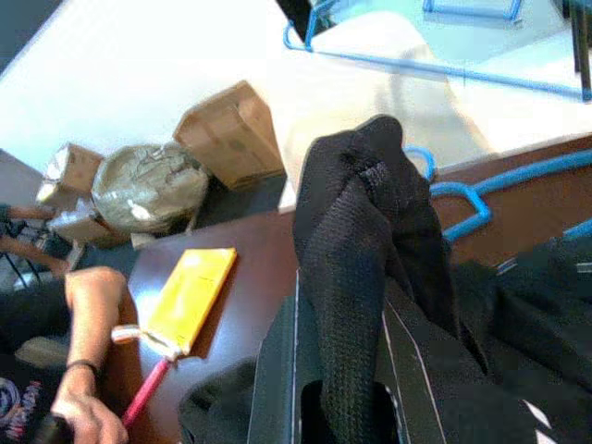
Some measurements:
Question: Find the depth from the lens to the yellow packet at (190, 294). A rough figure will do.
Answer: 51 centimetres

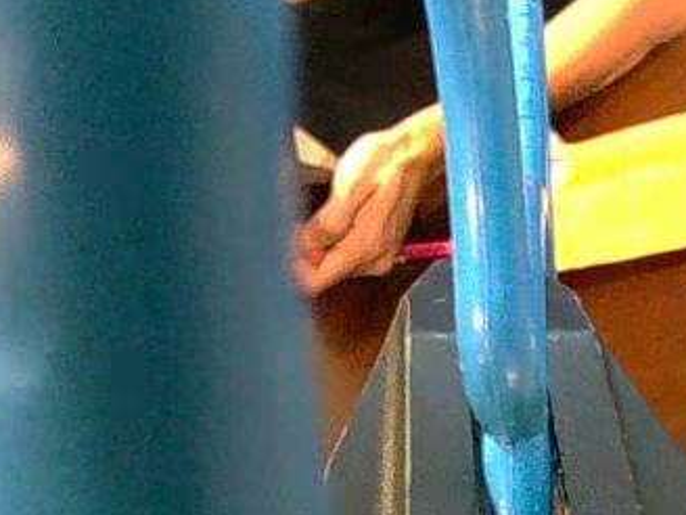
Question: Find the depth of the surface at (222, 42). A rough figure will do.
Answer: 4 centimetres

